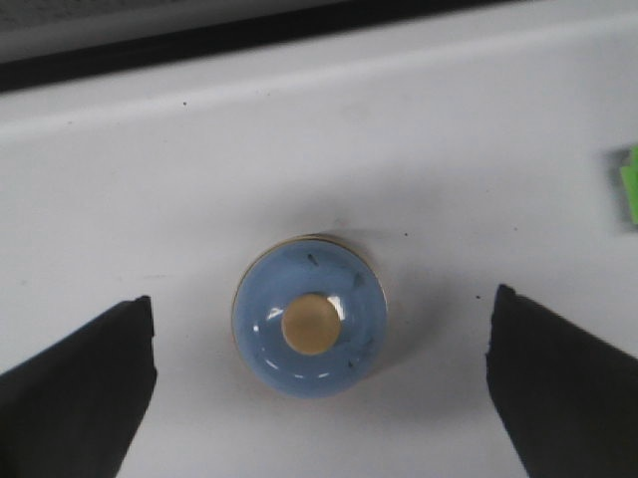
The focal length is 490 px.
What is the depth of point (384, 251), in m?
0.219
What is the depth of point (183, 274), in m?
0.217
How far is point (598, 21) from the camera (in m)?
0.229
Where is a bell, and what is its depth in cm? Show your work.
Pixel: (310, 317)
Edge pixels: (309, 235), (309, 396)
Apparent size = 396 - 235 = 161 px
Real size ≈ 6.1 cm
Depth = focal length × real size / apparent size = 490 × 6.1 / 161 = 18.6 cm
